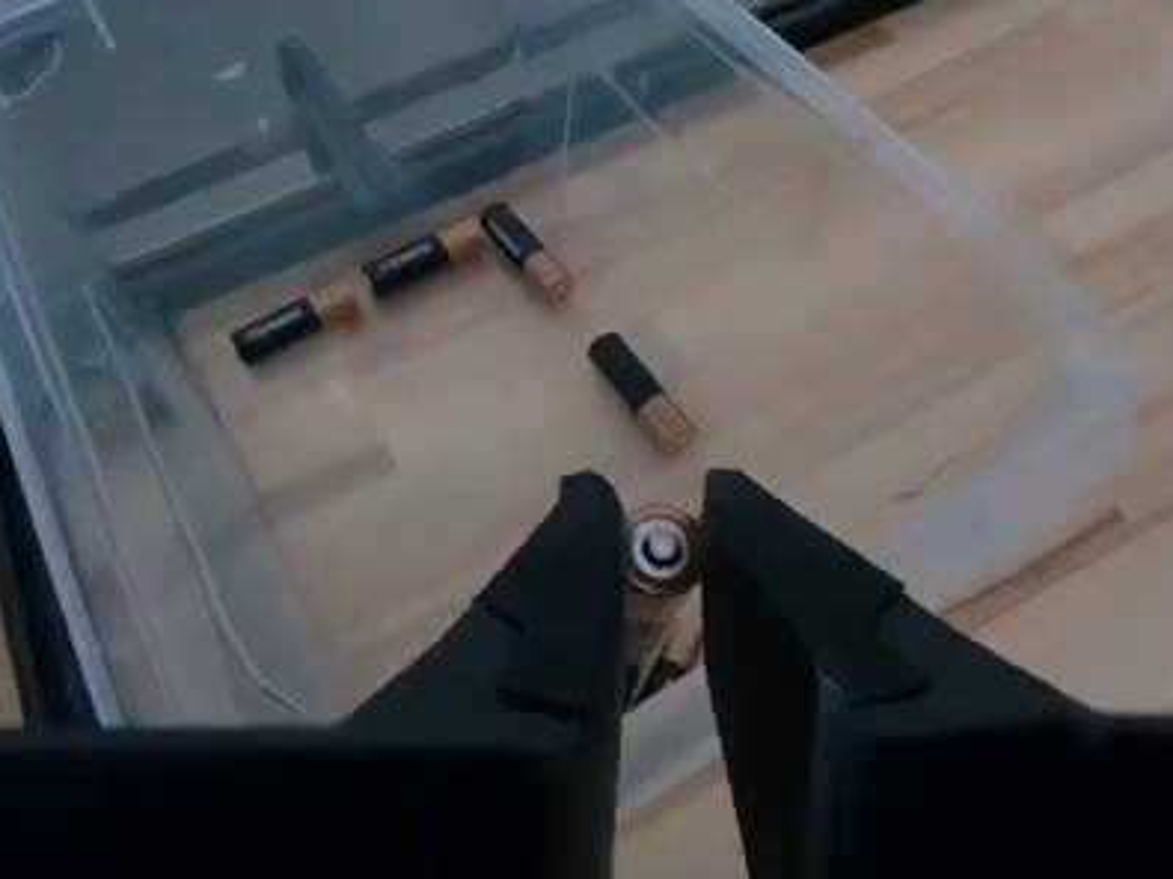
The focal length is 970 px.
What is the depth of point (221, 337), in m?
0.369
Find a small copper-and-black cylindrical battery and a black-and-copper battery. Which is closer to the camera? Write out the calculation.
Small copper-and-black cylindrical battery: at (666, 423), depth ≈ 33.3 cm
Black-and-copper battery: at (547, 274), depth ≈ 36.9 cm
Depths: 33.3 < 36.9
Closer: small copper-and-black cylindrical battery
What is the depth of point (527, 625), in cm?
7.0
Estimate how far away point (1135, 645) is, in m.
0.288
